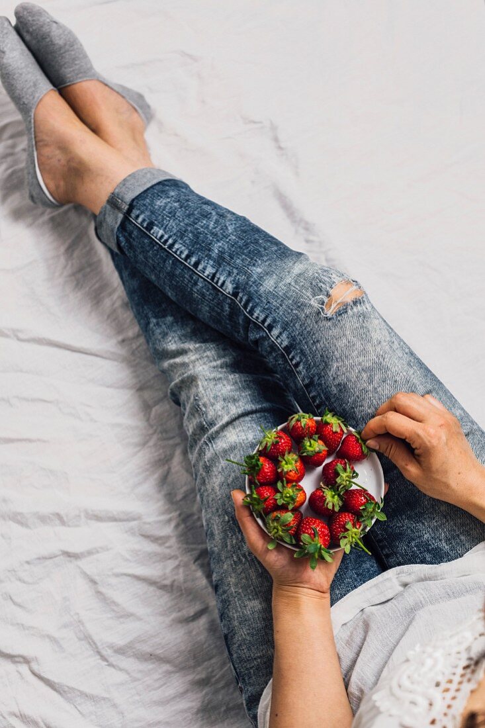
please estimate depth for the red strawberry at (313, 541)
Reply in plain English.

From the lens, the red strawberry at (313, 541) is about 0.837 metres away.

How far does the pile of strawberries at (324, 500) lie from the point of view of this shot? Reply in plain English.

From the viewpoint of this photo, the pile of strawberries at (324, 500) is 0.862 metres away.

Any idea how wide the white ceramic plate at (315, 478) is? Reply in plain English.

The width of the white ceramic plate at (315, 478) is 0.155 metres.

